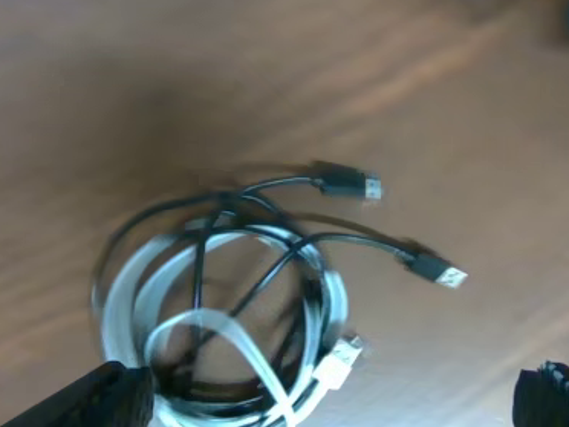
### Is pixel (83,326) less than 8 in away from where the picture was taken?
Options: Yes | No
No

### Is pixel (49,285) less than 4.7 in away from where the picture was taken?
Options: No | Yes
No

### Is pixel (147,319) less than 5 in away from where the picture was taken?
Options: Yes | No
No

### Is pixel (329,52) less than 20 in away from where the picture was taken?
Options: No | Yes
Yes

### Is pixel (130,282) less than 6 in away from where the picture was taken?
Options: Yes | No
No

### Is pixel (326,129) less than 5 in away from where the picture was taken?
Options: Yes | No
No

